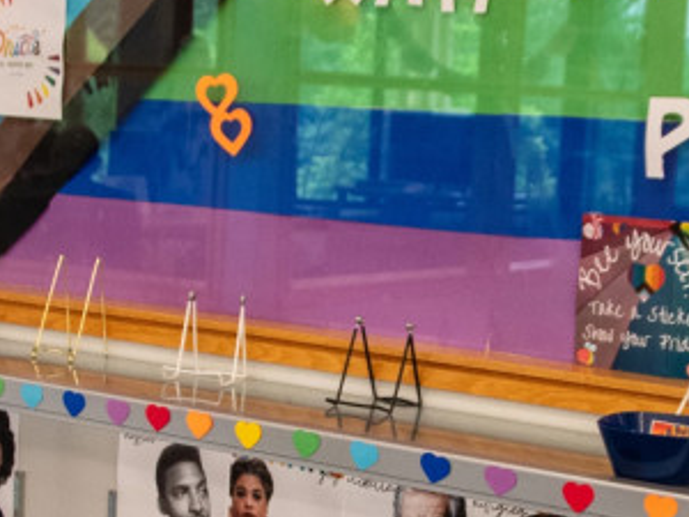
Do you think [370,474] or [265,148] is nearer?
[370,474]

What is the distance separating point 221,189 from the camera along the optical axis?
2.59 meters

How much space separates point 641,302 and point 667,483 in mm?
340

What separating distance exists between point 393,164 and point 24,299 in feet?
2.74

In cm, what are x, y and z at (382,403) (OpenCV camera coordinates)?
(6, 23, 235)

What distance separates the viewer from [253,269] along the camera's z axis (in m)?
2.56

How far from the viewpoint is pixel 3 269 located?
2.86 metres

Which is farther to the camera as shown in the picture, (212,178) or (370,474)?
(212,178)

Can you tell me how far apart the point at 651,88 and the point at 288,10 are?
0.67 meters

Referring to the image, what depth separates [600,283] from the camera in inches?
87.1

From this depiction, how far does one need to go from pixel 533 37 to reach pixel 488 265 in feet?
1.21

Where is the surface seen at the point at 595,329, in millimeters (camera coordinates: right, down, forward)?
(385, 109, 2215)

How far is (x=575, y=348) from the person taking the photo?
7.35ft

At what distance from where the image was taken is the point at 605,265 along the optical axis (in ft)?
7.23

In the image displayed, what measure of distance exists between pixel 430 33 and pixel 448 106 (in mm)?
123

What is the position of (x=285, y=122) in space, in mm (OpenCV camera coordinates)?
(-101, -234, 2499)

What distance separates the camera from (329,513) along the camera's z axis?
2.34 metres

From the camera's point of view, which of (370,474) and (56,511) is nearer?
(370,474)

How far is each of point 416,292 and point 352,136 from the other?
0.29m

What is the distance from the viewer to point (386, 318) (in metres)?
2.42

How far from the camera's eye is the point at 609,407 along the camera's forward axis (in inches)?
86.2
